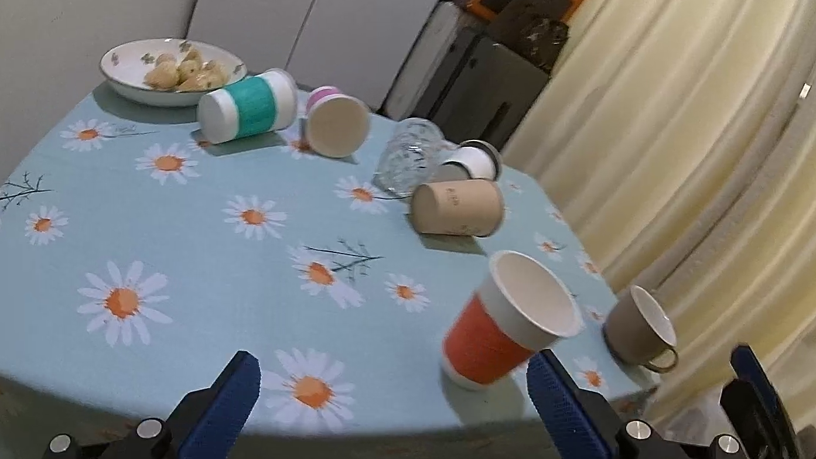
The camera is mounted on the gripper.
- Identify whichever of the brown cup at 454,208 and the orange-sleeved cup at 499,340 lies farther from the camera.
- The brown cup
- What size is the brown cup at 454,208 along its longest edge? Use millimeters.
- 103 mm
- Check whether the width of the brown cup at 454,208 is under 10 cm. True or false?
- True
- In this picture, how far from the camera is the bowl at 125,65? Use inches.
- 12.8 in
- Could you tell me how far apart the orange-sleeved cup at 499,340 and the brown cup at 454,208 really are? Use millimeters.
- 169 mm
